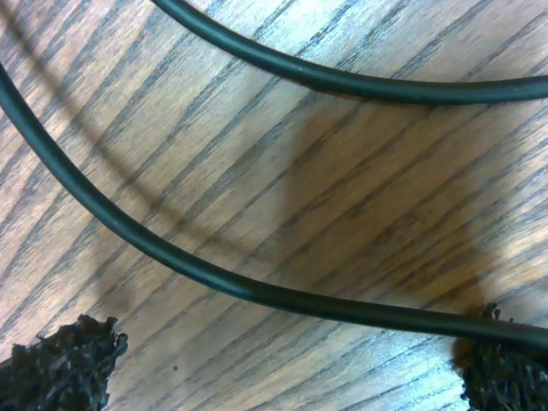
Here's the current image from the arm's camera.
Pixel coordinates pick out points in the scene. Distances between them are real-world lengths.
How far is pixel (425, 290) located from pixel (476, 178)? ~0.031 meters
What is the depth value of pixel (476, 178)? Pixel (476, 178) sits about 0.085 meters away.
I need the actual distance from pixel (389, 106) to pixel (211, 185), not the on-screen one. Estimated: 0.049 meters.
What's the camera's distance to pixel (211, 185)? I'd say 0.098 meters.
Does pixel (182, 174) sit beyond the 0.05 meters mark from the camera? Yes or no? yes
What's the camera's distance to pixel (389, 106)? About 0.084 meters from the camera.
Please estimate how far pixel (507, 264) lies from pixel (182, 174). Approximately 0.086 meters.
